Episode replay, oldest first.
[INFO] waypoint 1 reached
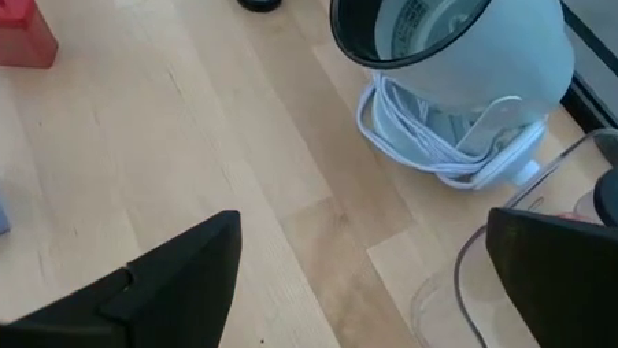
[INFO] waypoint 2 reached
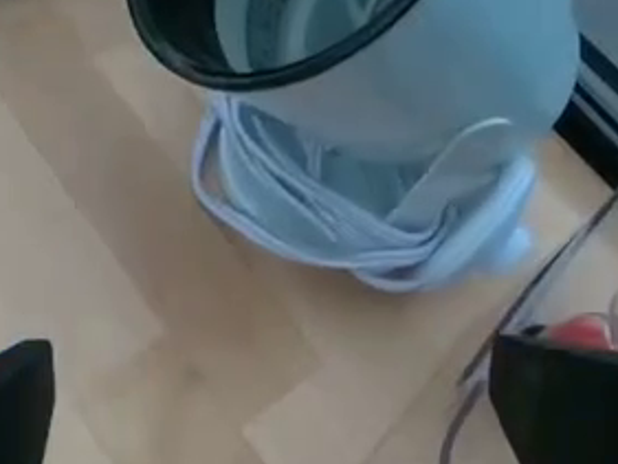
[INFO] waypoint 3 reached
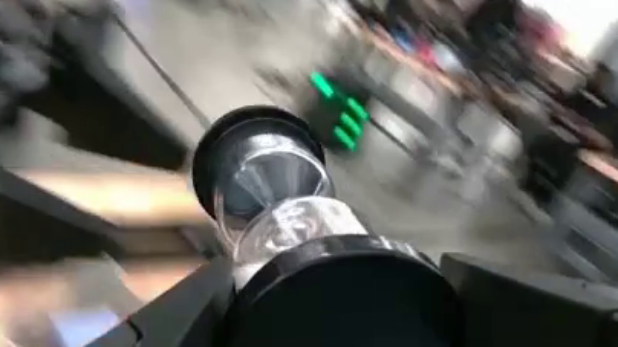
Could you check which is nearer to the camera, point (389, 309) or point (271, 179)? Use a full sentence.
Of point (389, 309) and point (271, 179), the shallower in depth is point (389, 309).
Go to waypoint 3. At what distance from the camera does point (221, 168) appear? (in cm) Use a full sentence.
Measured from the camera, point (221, 168) is 16 centimeters away.
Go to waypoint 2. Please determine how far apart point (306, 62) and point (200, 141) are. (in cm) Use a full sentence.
distance from point (306, 62) to point (200, 141) is roughly 16 centimeters
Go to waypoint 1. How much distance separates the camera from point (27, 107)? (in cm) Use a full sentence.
The image puts point (27, 107) at a depth of 35 centimeters.
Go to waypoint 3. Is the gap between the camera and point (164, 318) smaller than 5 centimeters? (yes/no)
No
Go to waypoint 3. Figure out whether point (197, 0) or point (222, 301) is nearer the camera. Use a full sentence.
Depth-wise, of point (222, 301) and point (197, 0), the nearer is point (222, 301).
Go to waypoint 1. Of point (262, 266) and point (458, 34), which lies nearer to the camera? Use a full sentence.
Of point (262, 266) and point (458, 34), nearest the camera position is point (458, 34).
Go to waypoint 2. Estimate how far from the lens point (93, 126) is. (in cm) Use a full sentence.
Along the camera's viewing axis, point (93, 126) is 32 centimeters out.
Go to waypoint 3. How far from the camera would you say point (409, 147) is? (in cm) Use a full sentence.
Point (409, 147) appears at a camera distance of 378 centimeters.
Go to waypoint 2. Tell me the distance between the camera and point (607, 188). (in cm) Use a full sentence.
Along the camera's viewing axis, point (607, 188) is 40 centimeters out.
